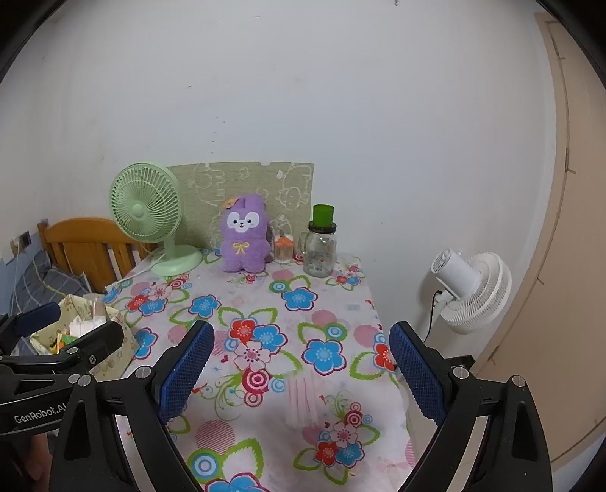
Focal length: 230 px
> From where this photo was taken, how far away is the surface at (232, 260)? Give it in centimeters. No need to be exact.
About 61cm.
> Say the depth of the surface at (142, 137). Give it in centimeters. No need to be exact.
Its depth is about 57cm.
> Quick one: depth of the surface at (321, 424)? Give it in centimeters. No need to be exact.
28cm, roughly.
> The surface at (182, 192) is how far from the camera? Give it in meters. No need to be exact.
Around 0.67m.
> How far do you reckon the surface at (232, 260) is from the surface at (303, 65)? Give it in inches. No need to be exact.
Looks like 23in.
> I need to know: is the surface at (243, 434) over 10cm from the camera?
yes
